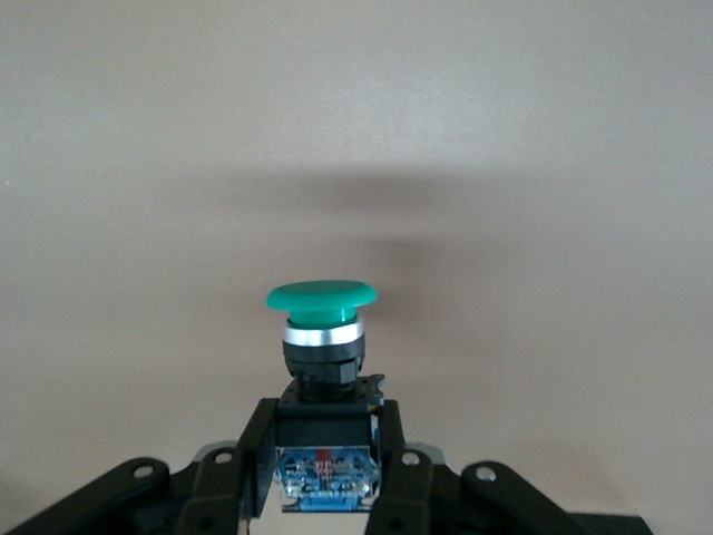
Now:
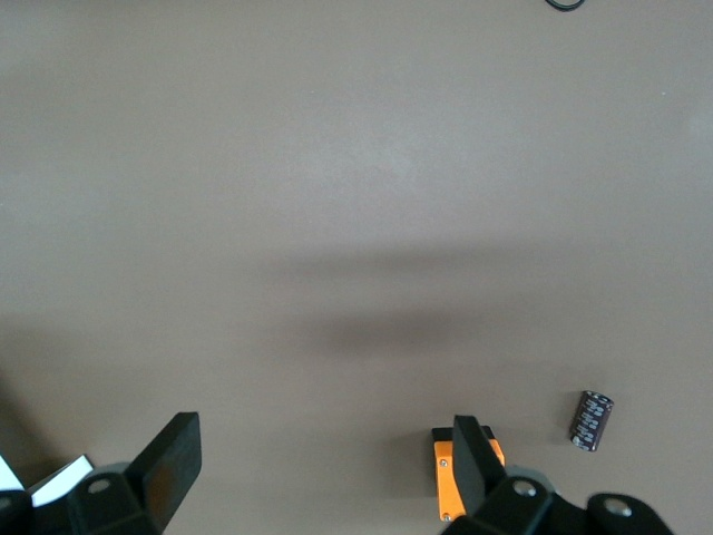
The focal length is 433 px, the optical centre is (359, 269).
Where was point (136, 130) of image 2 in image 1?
[206, 91]
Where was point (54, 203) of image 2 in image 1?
[81, 186]
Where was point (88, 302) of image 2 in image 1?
[127, 323]
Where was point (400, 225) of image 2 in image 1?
[576, 260]
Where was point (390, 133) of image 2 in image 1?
[587, 127]
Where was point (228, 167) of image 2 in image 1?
[340, 157]
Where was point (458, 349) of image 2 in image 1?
[621, 423]
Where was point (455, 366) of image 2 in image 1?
[612, 442]
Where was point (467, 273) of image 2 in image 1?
[656, 331]
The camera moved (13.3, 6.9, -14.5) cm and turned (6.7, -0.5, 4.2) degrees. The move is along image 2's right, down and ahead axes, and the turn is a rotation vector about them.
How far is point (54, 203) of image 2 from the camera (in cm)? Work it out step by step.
In image 1: (81, 186)
Lens distortion: small
Without the rotation = (81, 186) rotated by (-6.7, 0.5, -4.2) degrees = (86, 258)
Disparity in y = 258 − 203 = 55 px
Pixels from centre = 258 − 269 = -11 px
Depth = (focal length × move down − pixels from centre × move ahead) / disparity = (433 × 6.9 − (-11) × (-14.5)) / 55 = (2987.7 − 159.5) / 55 = 2828.2 / 55 = 51.4 cm
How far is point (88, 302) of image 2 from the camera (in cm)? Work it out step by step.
In image 1: (127, 323)
Lens distortion: small
Without the rotation = (127, 323) rotated by (-6.7, 0.5, -4.2) degrees = (133, 392)
Disparity in y = 392 − 302 = 90 px
Pixels from centre = 392 − 269 = 123 px
Depth = (focal length × move down − pixels from centre × move ahead) / disparity = (433 × 6.9 − 123 × (-14.5)) / 90 = (2987.7 − (-1783.5)) / 90 = 4771.2 / 90 = 53.0 cm
